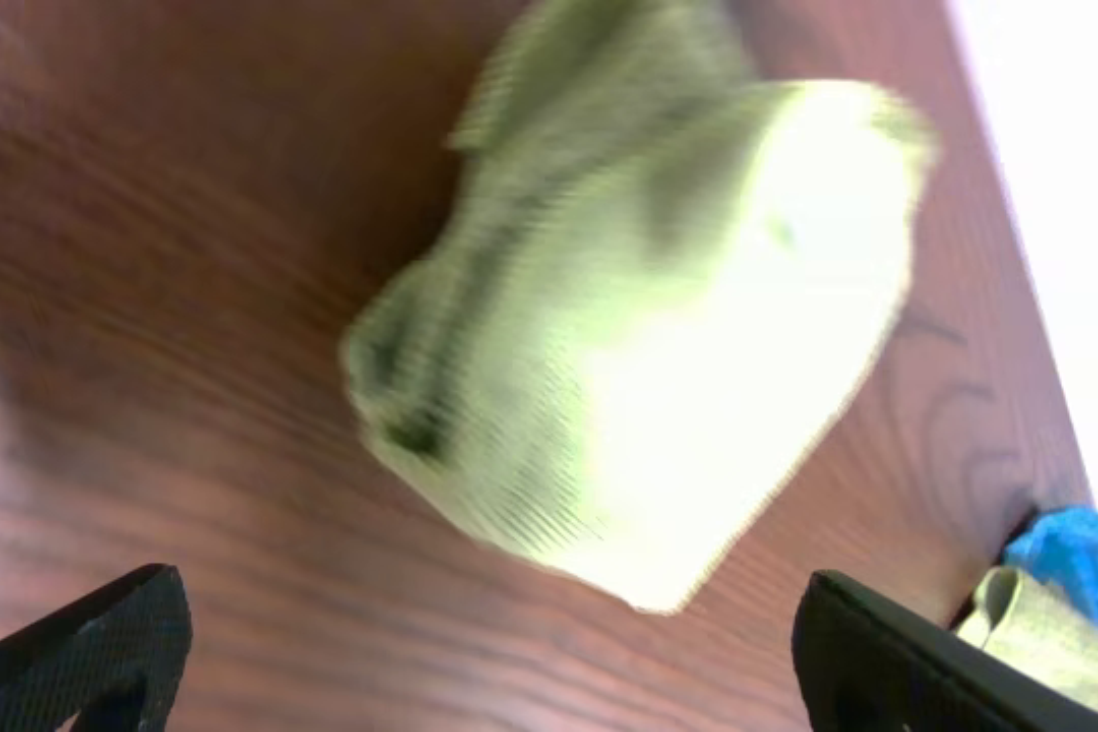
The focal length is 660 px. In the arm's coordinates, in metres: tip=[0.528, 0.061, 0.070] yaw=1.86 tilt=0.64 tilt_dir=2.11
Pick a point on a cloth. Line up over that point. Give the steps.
Cloth: pixel (623, 175)
Going straight down, the gripper lands at: (287, 425)
Offset right in the picture ≈ 0.057 m
Offset up in the picture ≈ 0.058 m
Picture right, in the arm's axes = (cos(yaw), sin(yaw)) = (cos(1.86), sin(1.86)) = (-0.285, 0.958)
Picture up, in the arm's axes = (-sin(yaw), cos(yaw)) = (-0.958, -0.285)
Move = offset right × picture right + offset up × picture up = 0.057 × (-0.285, 0.958) + 0.058 × (-0.958, -0.285) = (-0.072, 0.038) m
New position = tip + move = (0.528, 0.061) + (-0.072, 0.038) = (0.456, 0.099) m
Distance to move = √((-0.072)² + 0.038²) = 0.081 m
Lined up to begin with (within 0.02 m)? 0.081 ≥ 0.02, so no
